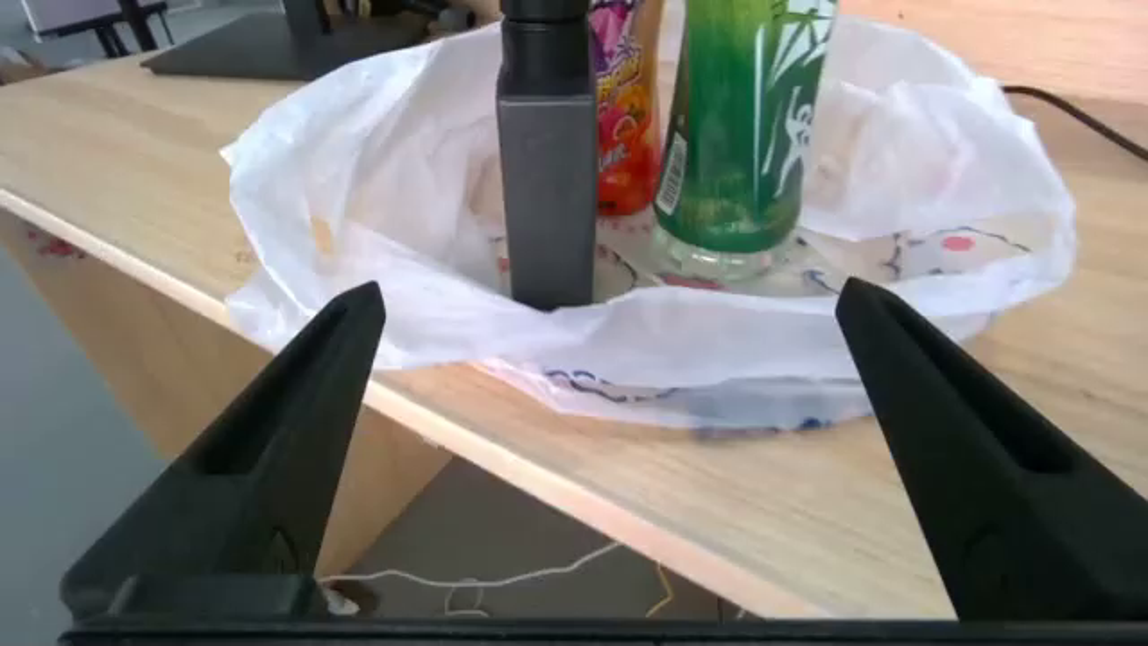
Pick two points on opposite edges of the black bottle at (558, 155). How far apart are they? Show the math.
Actual size ≈ 3.3 cm
Edges: (501, 155), (596, 155)
Size in the image = 596 − 501 = 95 px
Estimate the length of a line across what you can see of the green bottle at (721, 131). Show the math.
Actual size ≈ 6.1 cm
Edges: (669, 123), (807, 145)
Size in the image = √((807 − 669)² + (145 − 123)²) = 140 px
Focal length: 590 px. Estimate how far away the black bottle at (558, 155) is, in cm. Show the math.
Depth = focal length × actual size ÷ size in the image = 590 × 3.3 ÷ 95 = 20.5 cm
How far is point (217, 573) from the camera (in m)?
0.063
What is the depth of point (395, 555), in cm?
124.1
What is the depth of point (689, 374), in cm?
20.5
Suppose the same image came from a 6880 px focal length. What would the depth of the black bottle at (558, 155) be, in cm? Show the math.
Depth = focal length × actual size ÷ size in the image = 6880 × 3.3 ÷ 95 = 239.0 cm
